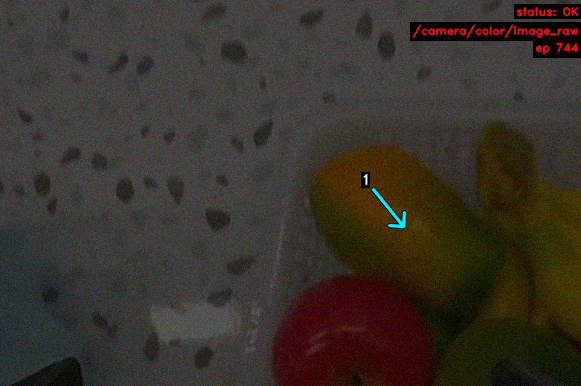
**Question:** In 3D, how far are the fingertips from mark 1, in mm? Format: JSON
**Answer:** {"estimate_mm": 207}

